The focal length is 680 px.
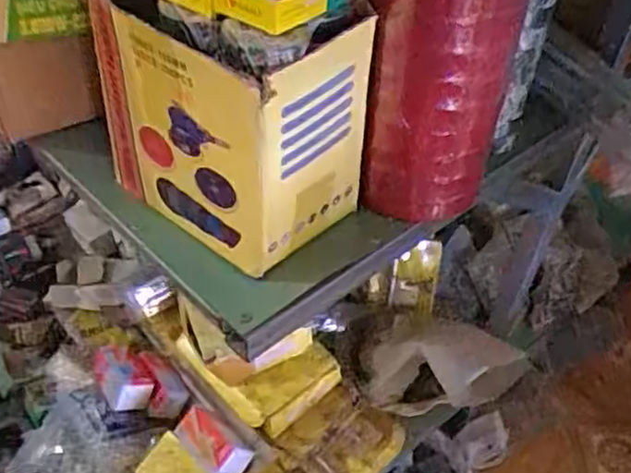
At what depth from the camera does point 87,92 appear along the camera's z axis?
0.60 metres

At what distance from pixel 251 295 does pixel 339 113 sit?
0.491ft

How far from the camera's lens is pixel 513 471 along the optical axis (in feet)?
3.85

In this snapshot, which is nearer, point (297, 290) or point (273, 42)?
point (273, 42)

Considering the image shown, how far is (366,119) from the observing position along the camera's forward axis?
53.3 centimetres

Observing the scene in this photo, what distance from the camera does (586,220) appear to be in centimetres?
118.4

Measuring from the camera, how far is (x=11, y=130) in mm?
616

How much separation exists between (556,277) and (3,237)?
3.044ft

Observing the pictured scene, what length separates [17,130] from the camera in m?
0.62

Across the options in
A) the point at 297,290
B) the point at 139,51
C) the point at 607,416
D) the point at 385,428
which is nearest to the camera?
the point at 139,51

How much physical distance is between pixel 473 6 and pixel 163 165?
0.25 m

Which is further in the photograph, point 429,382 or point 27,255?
point 27,255

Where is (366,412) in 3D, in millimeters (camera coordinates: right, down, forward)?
(75, 258, 971)

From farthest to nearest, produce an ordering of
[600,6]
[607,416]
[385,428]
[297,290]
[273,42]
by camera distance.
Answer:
[607,416]
[385,428]
[600,6]
[297,290]
[273,42]

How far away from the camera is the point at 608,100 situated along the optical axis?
680 mm

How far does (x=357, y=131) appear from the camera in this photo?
52.7cm

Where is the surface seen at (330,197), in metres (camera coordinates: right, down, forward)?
(0.012, -0.030, 0.538)

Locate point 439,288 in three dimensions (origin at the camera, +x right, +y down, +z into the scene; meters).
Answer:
(0.201, 0.085, 1.086)

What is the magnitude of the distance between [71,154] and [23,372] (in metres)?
0.58

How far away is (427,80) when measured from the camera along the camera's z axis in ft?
1.62

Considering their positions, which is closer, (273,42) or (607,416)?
(273,42)

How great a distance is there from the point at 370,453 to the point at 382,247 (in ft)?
1.61

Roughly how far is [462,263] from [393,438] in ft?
1.07
